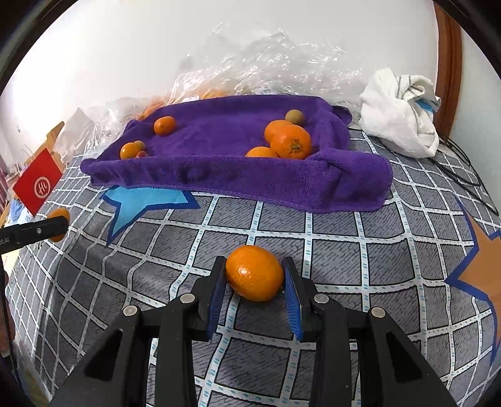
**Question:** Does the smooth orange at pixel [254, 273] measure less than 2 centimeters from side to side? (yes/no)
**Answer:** No.

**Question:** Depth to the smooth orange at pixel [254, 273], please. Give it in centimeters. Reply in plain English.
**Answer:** From the viewpoint of this photo, the smooth orange at pixel [254, 273] is 9.9 centimeters away.

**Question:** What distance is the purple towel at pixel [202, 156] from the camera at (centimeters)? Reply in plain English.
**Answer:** The camera sees the purple towel at pixel [202, 156] at a depth of 16.4 centimeters.

